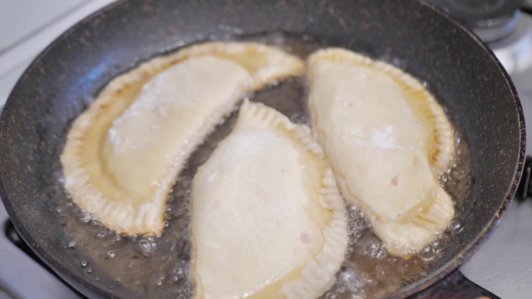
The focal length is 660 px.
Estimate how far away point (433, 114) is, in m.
0.335
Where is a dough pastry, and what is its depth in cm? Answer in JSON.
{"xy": [159, 128], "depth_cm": 33.1}
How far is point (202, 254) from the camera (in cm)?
28.6
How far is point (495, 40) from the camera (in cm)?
35.2
